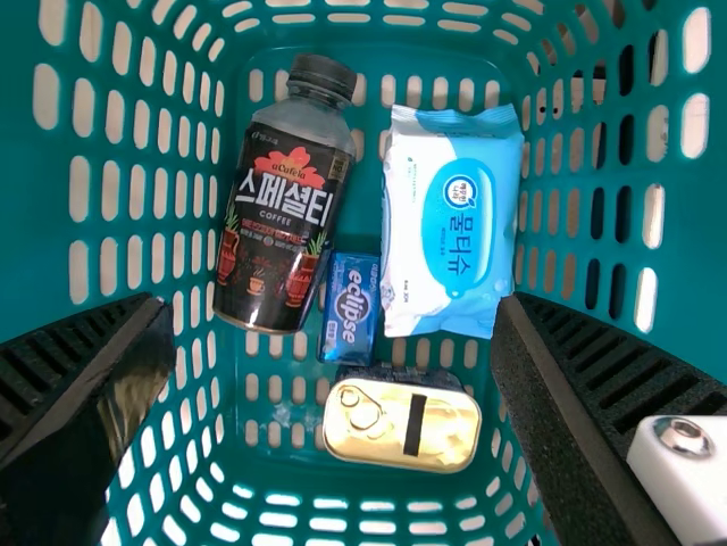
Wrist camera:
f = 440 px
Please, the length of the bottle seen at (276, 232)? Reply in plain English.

At its longest, the bottle seen at (276, 232) measures roughly 16.4 cm.

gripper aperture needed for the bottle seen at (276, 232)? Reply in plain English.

The physical width of the bottle seen at (276, 232) comes out to 6.0 cm.

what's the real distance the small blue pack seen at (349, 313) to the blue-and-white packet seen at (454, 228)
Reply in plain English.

Straight-line distance, the small blue pack seen at (349, 313) to the blue-and-white packet seen at (454, 228): 9.2 cm.

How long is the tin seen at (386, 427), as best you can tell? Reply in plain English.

The span of the tin seen at (386, 427) along its longest direction is 10.0 cm.

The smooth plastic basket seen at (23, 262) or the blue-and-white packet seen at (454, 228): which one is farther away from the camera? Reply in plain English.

Of the two, the smooth plastic basket seen at (23, 262) and the blue-and-white packet seen at (454, 228), the farther is the blue-and-white packet.

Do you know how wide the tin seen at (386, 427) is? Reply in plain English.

In reality, the tin seen at (386, 427) is 6.2 cm wide.

